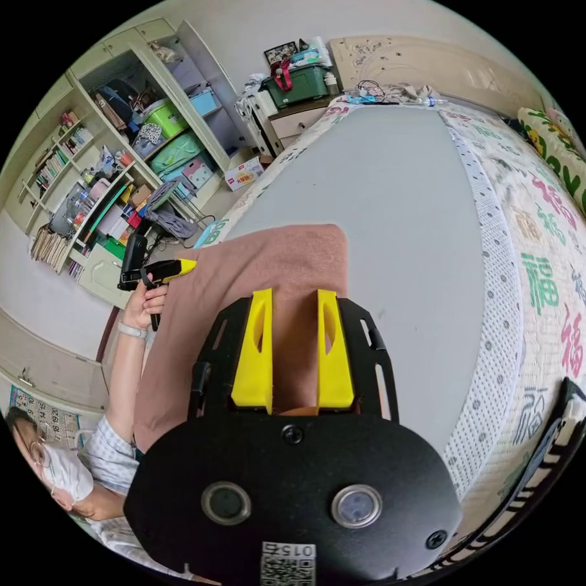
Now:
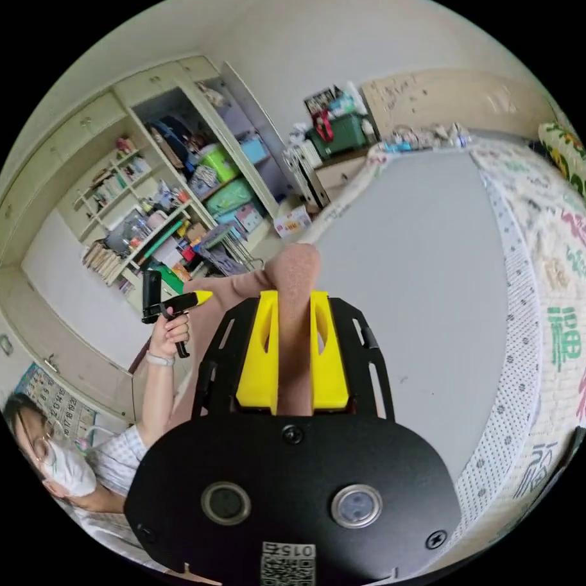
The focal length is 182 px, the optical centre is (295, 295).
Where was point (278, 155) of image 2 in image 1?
[230, 106]
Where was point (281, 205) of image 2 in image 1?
[232, 158]
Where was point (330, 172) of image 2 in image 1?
[287, 122]
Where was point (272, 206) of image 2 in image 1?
[223, 159]
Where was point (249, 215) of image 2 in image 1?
[197, 171]
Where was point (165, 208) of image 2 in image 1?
[108, 175]
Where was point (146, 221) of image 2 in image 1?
[88, 193]
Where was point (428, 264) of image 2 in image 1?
[394, 201]
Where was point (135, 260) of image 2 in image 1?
[80, 238]
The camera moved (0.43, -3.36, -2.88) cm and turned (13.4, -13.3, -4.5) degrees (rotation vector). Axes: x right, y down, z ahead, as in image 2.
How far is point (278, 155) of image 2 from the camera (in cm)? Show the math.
In image 1: (230, 106)
Lens distortion: too large to triangulate
Depth by eye ≈ 199.9 cm
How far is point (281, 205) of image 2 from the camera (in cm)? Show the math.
In image 1: (232, 158)
Lens distortion: too large to triangulate
Depth by eye ≈ 235.9 cm
